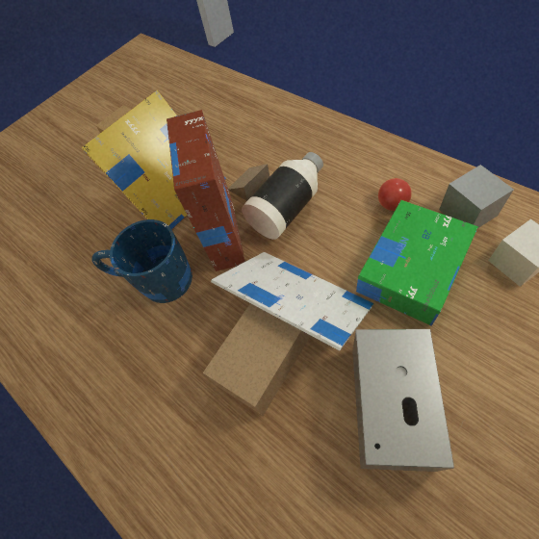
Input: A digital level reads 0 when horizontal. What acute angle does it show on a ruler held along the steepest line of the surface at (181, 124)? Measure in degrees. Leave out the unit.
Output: 0
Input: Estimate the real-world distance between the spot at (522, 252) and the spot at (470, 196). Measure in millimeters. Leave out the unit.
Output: 87
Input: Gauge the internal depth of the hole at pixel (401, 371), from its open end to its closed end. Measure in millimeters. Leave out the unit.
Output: 4
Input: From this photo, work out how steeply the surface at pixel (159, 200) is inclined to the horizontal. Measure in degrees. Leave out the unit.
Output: 51
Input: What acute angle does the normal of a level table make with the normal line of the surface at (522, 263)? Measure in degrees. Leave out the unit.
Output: 90
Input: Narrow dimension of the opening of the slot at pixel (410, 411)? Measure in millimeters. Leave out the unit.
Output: 13
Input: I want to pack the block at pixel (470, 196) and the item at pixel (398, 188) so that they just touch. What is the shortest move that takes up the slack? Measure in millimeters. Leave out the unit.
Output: 40
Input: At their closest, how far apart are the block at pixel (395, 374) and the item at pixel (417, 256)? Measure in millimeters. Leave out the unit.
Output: 33
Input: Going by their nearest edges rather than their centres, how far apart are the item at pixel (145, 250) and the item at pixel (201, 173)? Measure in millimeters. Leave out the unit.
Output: 27
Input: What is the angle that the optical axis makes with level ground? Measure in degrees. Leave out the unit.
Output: 59
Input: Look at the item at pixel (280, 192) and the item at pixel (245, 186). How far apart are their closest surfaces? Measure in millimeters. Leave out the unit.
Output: 25
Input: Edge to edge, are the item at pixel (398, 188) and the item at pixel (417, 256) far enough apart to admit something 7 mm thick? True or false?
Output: False.
